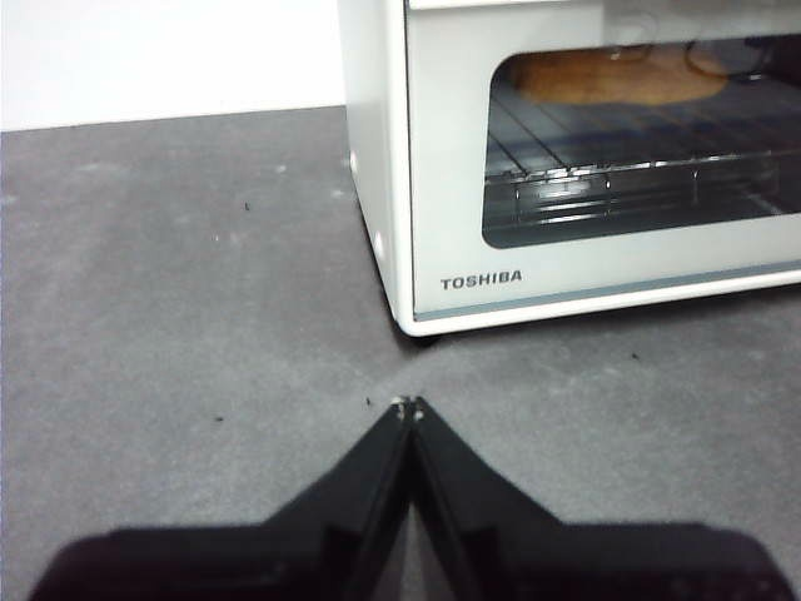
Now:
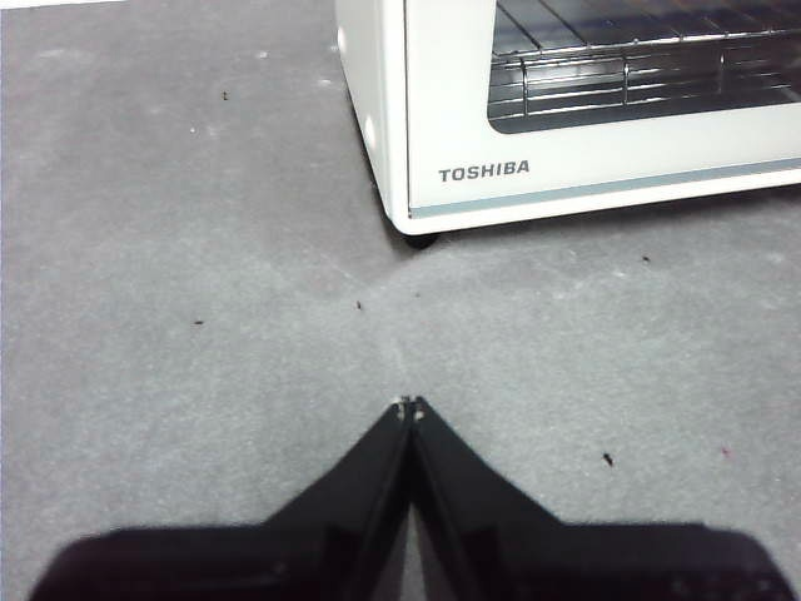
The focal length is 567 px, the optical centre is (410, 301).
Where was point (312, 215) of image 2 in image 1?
[325, 316]
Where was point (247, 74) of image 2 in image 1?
[267, 186]
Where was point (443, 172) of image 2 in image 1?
[444, 281]
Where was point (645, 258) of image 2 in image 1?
[634, 356]
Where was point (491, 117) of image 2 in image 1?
[486, 229]
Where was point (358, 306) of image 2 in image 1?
[367, 402]
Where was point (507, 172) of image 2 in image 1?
[502, 280]
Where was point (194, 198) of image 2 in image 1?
[217, 301]
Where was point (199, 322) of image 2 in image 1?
[220, 419]
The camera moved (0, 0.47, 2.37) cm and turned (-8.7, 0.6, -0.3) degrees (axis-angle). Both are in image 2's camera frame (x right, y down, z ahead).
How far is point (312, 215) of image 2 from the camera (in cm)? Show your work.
Match in image 1: (325, 316)
Lens distortion: small
With the camera's turn undone = (325, 316) rotated by (8.7, -0.6, 0.3) degrees = (318, 229)
Parallax in y = 229 − 215 = 14 px
Pixels from centre = 229 − 301 = -72 px
Depth = (focal length × move down − pixels from centre × move ahead) ÷ parallax = (567 × 0.47 − (-72) × 2.37) ÷ 14 = (266.49 − (-170.64)) ÷ 14 = 437.13 ÷ 14 = 31.2 cm
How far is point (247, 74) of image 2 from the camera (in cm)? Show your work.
Match in image 1: (267, 186)
Lens distortion: small
With the camera's turn undone = (267, 186) rotated by (8.7, -0.6, 0.3) degrees = (255, 91)
Parallax in y = 91 − 74 = 17 px
Pixels from centre = 91 − 301 = -210 px
Depth = (focal length × move down − pixels from centre × move ahead) ÷ parallax = (567 × 0.47 − (-210) × 2.37) ÷ 17 = (266.49 − (-497.7)) ÷ 17 = 764.19 ÷ 17 = 45.0 cm
